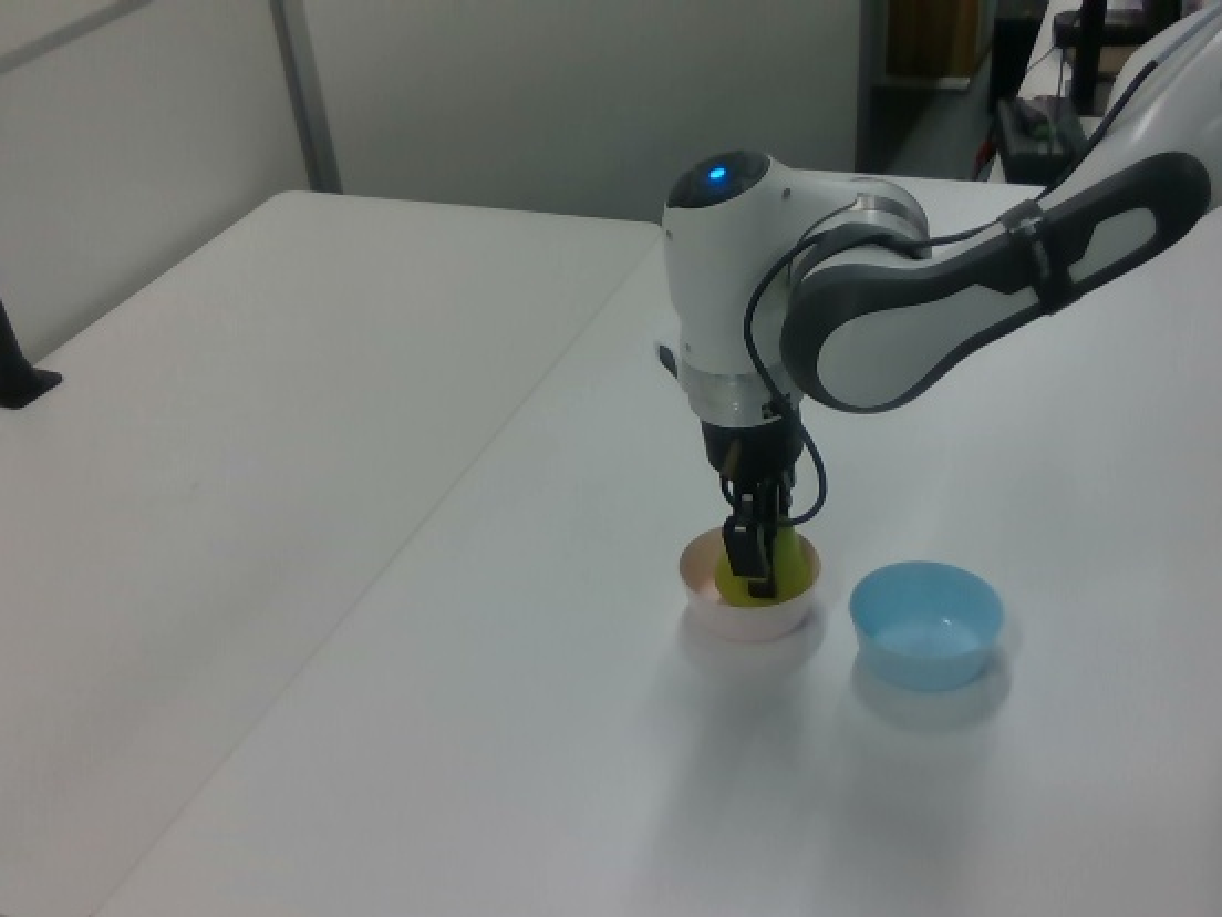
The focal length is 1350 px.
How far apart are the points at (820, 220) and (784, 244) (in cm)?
2.7
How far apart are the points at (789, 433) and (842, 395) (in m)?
0.154
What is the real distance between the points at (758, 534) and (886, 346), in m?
0.229
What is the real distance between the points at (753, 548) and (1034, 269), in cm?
30.7
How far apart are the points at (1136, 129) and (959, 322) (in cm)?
14.4
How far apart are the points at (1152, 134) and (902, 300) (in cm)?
16.5
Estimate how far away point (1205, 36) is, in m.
0.773
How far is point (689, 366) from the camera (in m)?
0.943
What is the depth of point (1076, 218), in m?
0.769
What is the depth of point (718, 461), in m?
0.997
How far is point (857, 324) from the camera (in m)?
0.798
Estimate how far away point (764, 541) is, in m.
1.036
